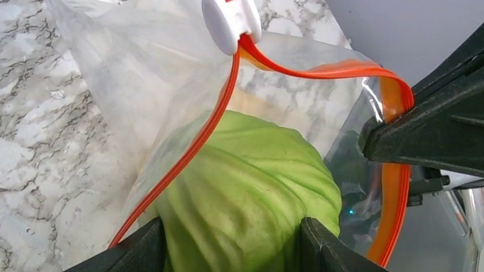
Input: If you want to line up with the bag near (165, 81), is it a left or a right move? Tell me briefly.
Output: Left, no doubt.
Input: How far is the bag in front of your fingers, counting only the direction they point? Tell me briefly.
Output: About 23.9 cm along the axis.
